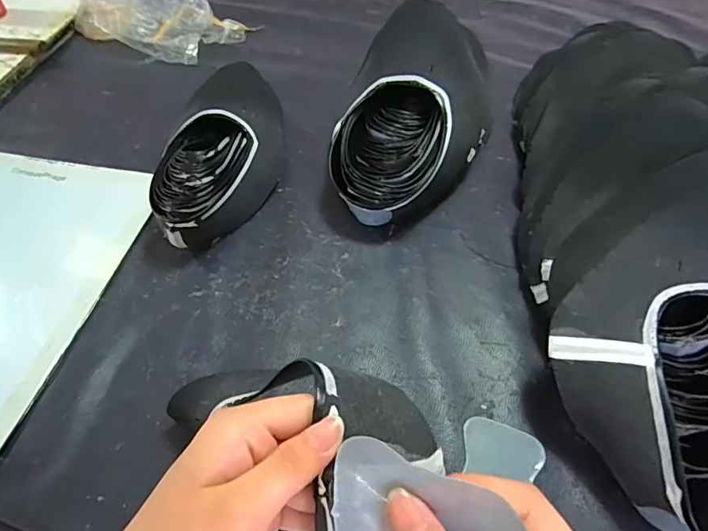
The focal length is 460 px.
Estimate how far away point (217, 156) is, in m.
0.50
